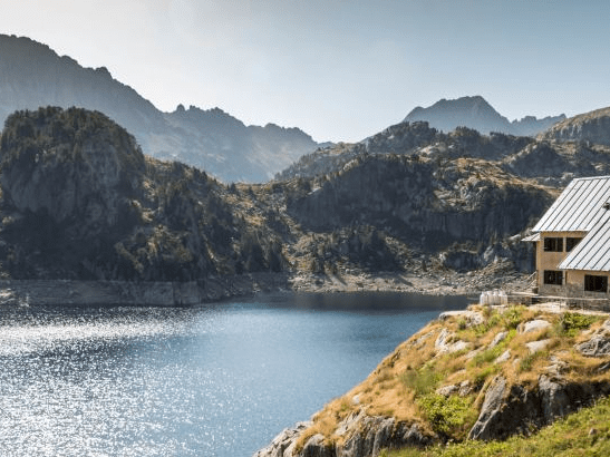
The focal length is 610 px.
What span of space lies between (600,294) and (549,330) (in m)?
12.2

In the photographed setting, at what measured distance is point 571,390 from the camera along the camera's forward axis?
29.4m

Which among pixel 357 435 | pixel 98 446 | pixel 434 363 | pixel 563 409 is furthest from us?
pixel 98 446

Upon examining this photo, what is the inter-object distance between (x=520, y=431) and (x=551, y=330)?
8.34 meters

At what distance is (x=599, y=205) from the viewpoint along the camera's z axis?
5058cm

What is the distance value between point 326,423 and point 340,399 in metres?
4.19

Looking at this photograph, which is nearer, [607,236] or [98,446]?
[607,236]

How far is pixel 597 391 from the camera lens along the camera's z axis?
29.2 meters

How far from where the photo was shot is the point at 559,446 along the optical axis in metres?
25.8

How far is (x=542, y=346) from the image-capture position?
3358 centimetres

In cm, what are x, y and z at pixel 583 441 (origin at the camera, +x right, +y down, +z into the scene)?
(1229, 943, 2542)

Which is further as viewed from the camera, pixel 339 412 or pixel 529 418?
pixel 339 412

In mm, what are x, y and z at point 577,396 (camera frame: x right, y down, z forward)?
(13751, 8487, 29258)

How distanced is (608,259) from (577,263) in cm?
239

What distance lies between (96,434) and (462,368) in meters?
59.5

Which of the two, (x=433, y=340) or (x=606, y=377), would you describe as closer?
(x=606, y=377)

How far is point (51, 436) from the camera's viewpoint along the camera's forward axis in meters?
79.4

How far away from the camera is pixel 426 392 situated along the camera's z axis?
35.8 meters

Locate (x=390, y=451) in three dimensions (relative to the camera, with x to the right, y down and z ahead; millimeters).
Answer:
(4501, 11725, 31036)

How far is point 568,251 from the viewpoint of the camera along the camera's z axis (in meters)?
52.2

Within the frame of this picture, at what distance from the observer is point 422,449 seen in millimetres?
30878

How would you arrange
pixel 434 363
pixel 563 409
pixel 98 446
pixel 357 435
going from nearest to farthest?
pixel 563 409, pixel 357 435, pixel 434 363, pixel 98 446

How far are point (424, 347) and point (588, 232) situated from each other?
17.3 m
